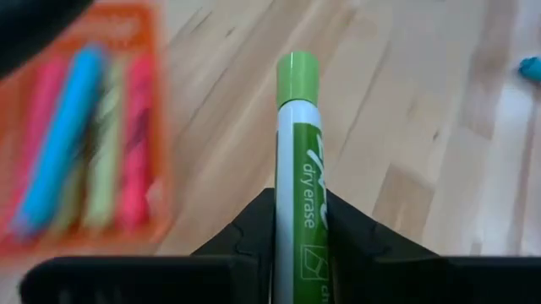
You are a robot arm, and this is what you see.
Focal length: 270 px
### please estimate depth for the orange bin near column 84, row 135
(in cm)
18cm.

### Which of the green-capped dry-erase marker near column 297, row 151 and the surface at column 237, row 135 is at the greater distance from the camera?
The surface at column 237, row 135.

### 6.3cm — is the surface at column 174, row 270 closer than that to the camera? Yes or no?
Yes.

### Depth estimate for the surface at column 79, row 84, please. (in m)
0.17m.

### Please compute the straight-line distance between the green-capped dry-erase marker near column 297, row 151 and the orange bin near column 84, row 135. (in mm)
157mm.

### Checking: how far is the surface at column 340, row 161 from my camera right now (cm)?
23cm.

